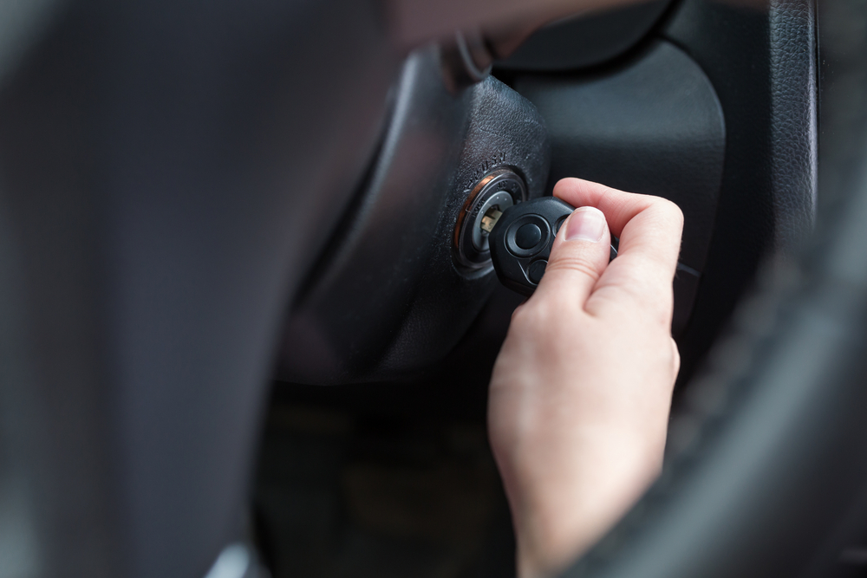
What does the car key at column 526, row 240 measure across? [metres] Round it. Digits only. 0.04
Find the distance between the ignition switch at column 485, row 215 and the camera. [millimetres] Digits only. 312
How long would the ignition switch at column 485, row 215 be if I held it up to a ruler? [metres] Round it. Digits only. 0.04
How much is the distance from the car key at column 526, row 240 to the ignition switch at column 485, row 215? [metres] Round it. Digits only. 0.02
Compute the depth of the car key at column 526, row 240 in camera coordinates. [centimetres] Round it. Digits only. 30
